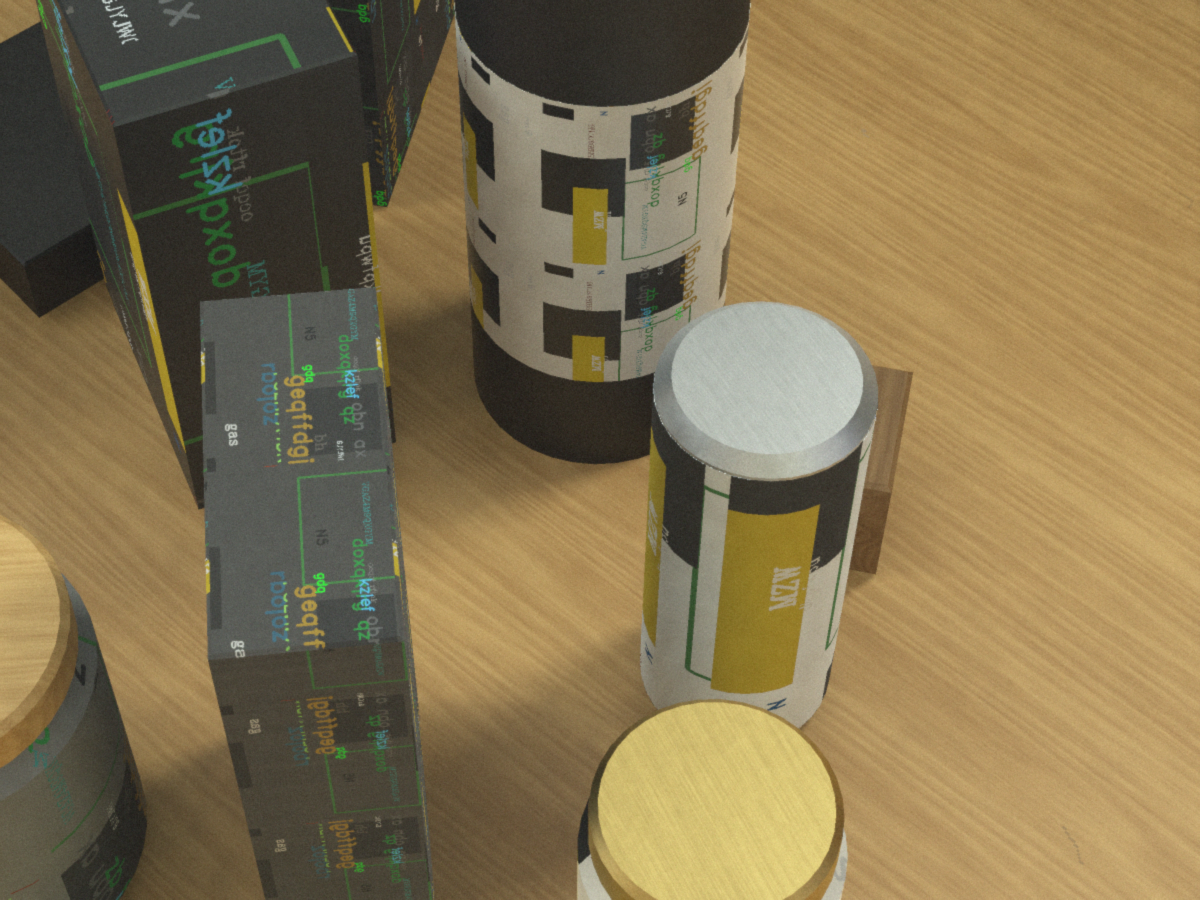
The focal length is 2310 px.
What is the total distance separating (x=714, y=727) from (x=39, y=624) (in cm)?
15.7

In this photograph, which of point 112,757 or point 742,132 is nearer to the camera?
point 112,757

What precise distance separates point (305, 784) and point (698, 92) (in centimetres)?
20.4

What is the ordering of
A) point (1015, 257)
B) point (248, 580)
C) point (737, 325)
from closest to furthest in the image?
point (248, 580) → point (737, 325) → point (1015, 257)

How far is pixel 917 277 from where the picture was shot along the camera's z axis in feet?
2.421

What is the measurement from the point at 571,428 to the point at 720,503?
0.472 feet

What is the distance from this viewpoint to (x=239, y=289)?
61.5 cm

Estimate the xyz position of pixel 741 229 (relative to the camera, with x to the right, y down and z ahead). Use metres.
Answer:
(0.046, -0.071, 0.749)

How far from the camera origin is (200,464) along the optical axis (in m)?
0.664

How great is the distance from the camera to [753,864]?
49.1cm

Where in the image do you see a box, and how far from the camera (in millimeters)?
(213, 170), 577 millimeters

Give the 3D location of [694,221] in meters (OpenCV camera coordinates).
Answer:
(0.025, -0.061, 0.620)

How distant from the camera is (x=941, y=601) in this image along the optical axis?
66.5 cm

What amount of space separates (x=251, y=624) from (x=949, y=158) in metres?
0.392

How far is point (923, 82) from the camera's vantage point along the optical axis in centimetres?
79.0

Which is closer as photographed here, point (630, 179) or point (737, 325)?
point (737, 325)

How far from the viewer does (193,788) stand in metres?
0.627

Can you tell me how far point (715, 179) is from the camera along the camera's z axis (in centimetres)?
61.6
